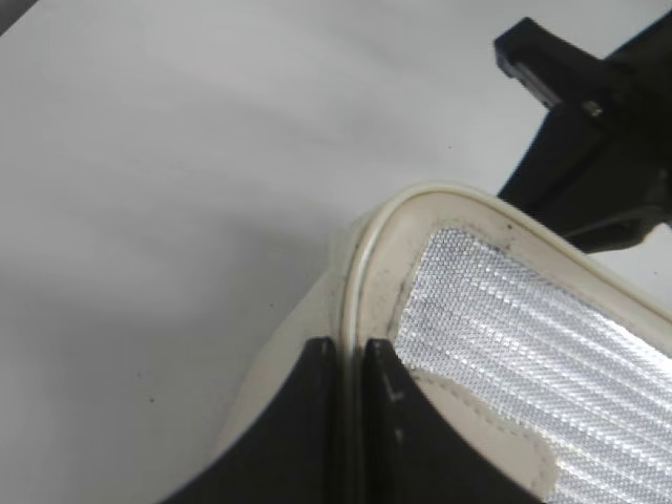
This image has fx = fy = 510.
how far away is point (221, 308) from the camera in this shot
24 cm
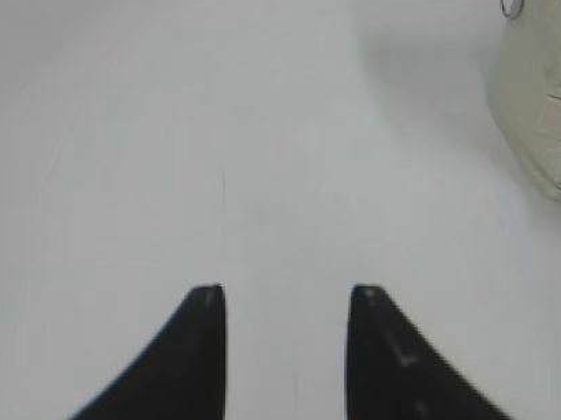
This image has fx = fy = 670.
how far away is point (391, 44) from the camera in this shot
59 cm
